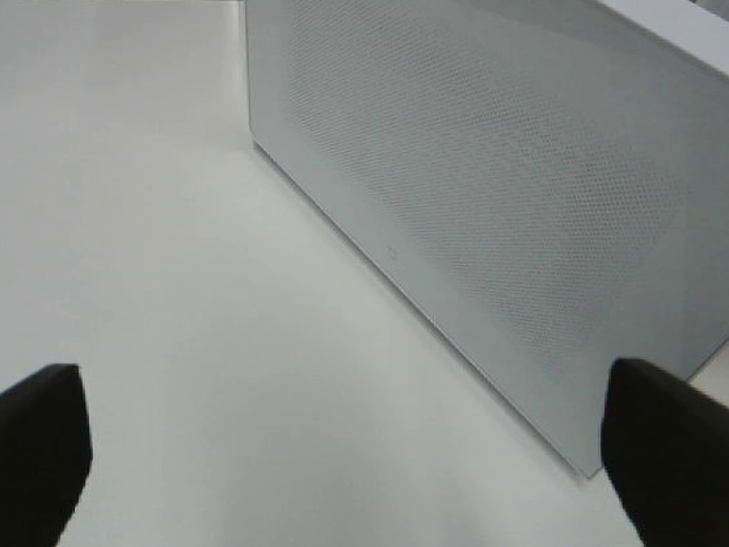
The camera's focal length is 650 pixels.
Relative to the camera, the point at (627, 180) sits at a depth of 0.26 m.
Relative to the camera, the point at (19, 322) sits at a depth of 0.41 m.
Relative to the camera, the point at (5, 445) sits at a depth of 0.09 m.
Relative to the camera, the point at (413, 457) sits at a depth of 0.38 m.
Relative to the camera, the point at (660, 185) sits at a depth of 0.25 m.
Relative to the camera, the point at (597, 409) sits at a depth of 0.34 m.
